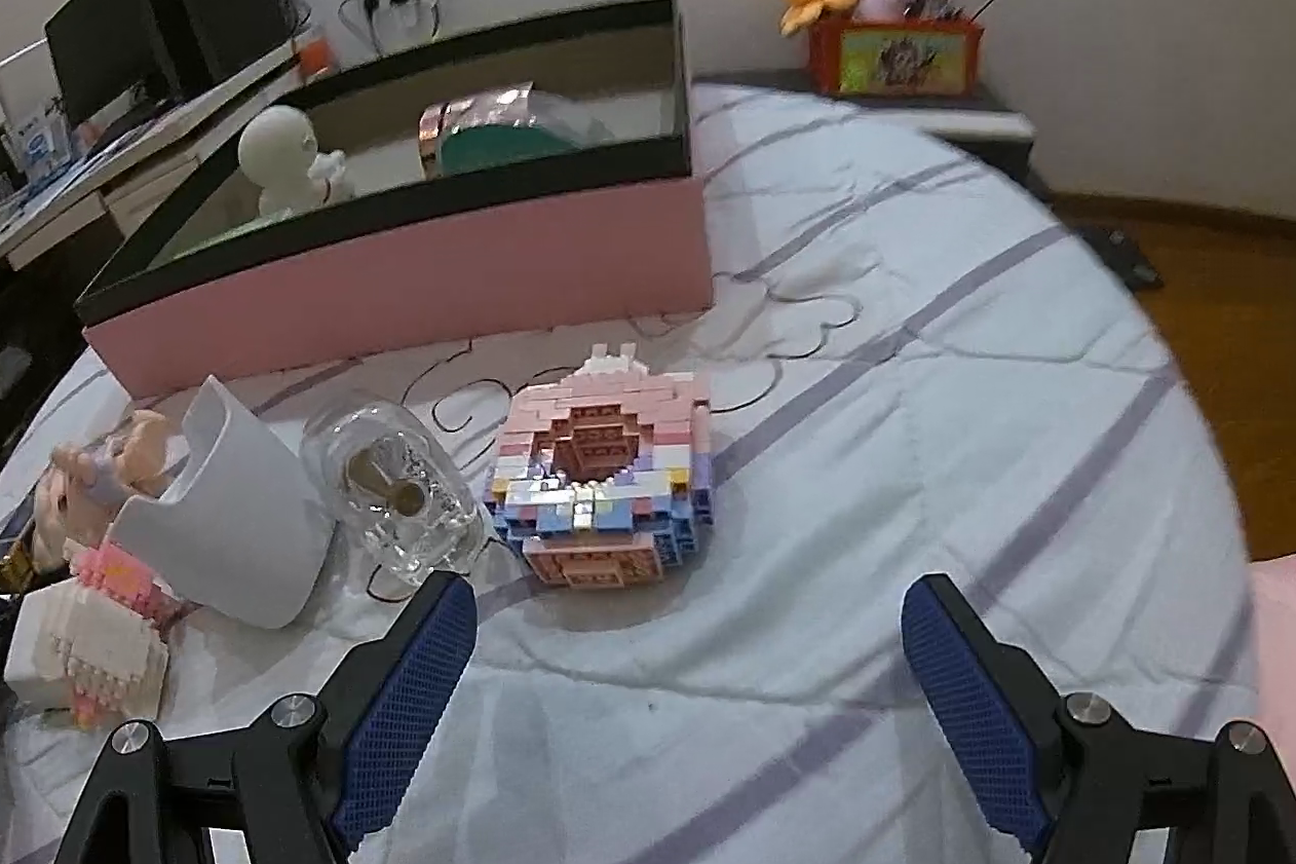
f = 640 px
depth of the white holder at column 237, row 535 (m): 0.116
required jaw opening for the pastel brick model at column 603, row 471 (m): 0.046
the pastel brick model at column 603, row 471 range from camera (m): 0.133
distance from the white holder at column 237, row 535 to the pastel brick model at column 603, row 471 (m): 0.087
